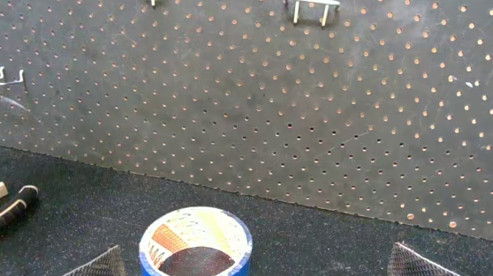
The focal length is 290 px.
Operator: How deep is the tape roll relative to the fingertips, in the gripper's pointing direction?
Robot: 5.4 inches.
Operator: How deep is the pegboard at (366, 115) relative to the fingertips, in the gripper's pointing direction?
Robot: 9.1 inches.
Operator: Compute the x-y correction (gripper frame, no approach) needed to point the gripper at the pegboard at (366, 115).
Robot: 4.5 inches right and 1.4 inches down.
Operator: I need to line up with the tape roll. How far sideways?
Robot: 2.4 inches left.
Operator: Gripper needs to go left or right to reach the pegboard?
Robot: Right.
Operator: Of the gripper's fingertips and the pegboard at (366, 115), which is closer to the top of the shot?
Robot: The pegboard at (366, 115).
